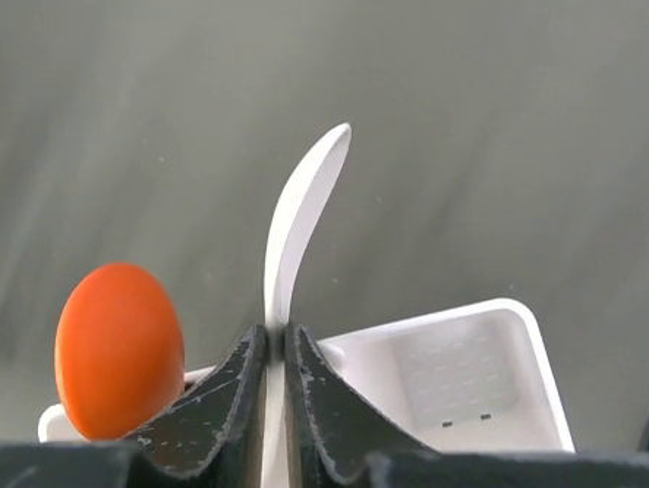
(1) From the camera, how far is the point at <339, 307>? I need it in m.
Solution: 0.26
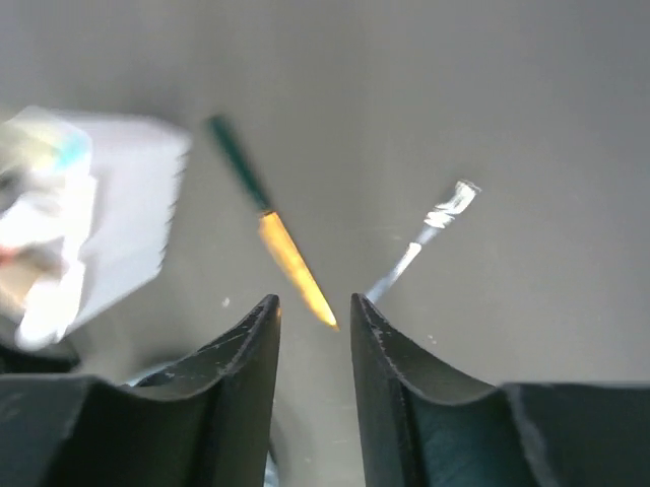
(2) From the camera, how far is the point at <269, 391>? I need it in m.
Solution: 0.11
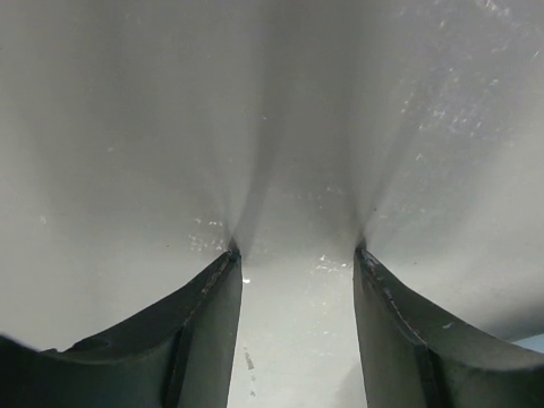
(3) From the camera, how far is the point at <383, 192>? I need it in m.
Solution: 0.13
